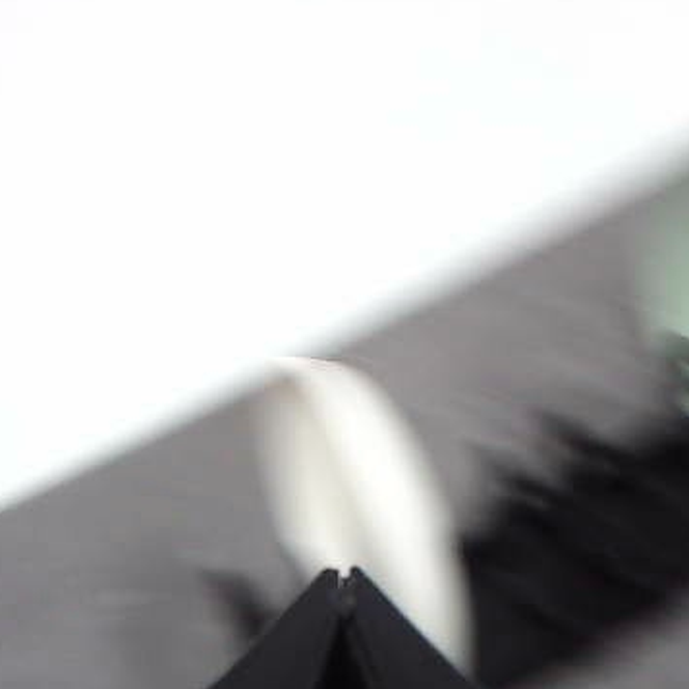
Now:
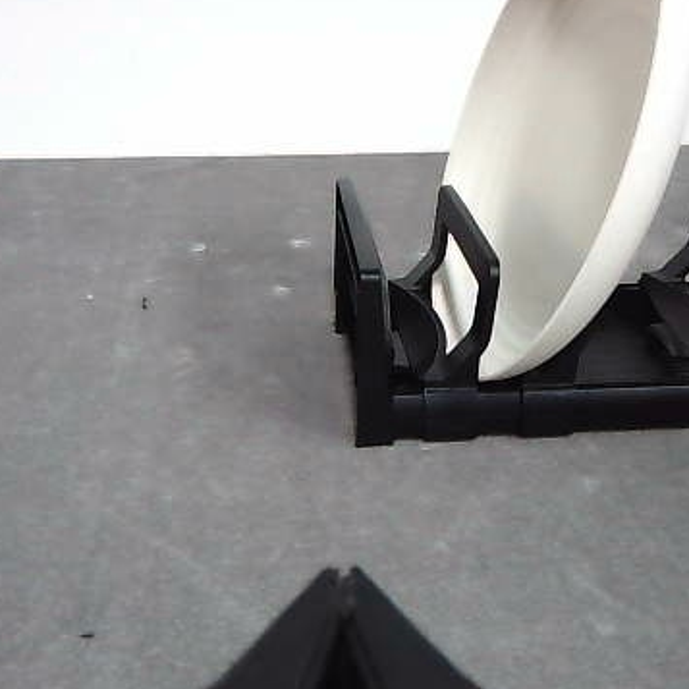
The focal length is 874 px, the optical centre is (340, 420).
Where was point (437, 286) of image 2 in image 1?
hidden
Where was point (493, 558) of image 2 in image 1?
out of view
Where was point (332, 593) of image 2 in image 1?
on the gripper
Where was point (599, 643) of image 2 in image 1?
out of view
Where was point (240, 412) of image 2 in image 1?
out of view
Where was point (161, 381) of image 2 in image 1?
out of view
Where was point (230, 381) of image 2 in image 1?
out of view
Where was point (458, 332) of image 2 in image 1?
hidden
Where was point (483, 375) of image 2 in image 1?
out of view
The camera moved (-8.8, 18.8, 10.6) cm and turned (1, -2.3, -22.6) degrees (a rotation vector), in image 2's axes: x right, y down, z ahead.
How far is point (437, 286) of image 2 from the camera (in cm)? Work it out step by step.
Same point in image 1: hidden, so can't triangulate
Estimated depth ≈ 45.1 cm
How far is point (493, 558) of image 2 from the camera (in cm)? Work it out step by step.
Same point in image 1: out of view, so can't triangulate
Estimated depth ≈ 31.2 cm
